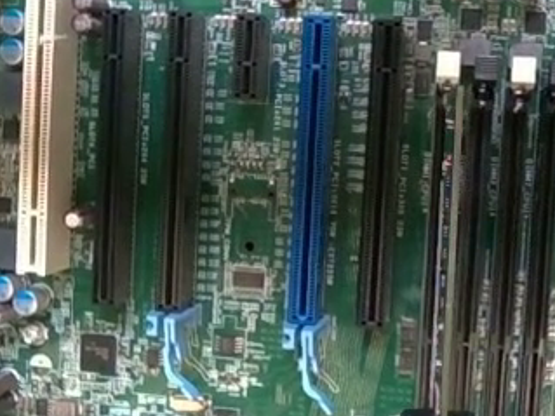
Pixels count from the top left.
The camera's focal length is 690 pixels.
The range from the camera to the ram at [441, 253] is 202 mm.
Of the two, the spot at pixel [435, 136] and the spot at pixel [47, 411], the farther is the spot at pixel [47, 411].
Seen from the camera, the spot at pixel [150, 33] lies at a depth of 219 mm.
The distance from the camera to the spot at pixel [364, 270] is 203 mm.
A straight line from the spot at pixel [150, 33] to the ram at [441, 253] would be 112 mm long.
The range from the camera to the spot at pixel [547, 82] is 189 mm.
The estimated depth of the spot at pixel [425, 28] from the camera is 199 mm.
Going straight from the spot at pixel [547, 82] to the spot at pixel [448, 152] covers 35 mm.
